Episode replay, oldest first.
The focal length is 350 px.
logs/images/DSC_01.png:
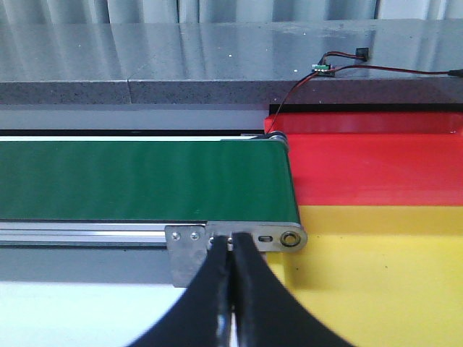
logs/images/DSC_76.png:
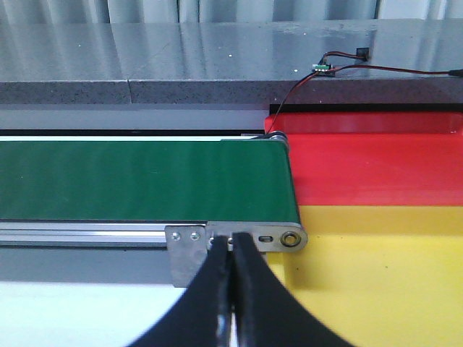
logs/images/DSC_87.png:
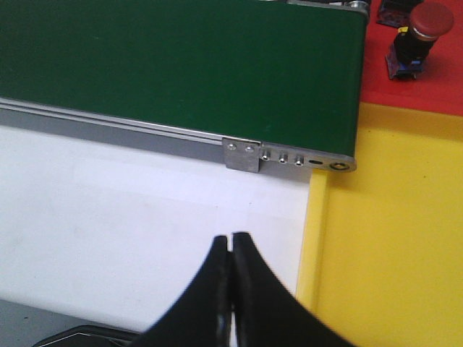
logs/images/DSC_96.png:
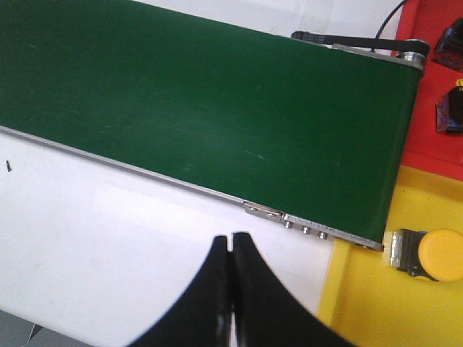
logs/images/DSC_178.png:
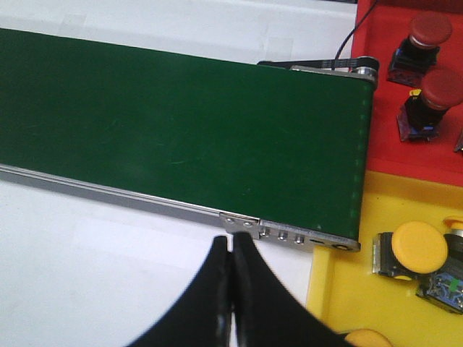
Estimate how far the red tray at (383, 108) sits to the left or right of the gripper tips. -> It comes to 16.6 centimeters to the right.
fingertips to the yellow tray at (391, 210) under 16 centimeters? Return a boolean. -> False
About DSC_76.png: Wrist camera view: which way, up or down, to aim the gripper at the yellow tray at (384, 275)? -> It has to go down to point at the yellow tray at (384, 275).
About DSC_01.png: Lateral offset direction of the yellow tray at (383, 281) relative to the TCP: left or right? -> Should be right.
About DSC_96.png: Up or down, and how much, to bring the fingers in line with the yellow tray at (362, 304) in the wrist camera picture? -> Jog 16.0 centimeters down.
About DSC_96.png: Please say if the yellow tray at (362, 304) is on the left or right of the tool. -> Right for the yellow tray at (362, 304).
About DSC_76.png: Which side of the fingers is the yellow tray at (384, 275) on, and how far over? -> 13.4 centimeters to the right or so.
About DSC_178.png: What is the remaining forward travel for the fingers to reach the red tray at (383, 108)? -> 28.3 centimeters from the fingertips.
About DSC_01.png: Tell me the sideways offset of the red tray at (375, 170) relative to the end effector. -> Roughly 19.1 centimeters to the right.
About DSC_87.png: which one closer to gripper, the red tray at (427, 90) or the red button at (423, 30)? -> The red button — that one's closer.
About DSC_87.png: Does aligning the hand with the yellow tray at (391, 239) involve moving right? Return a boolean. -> True
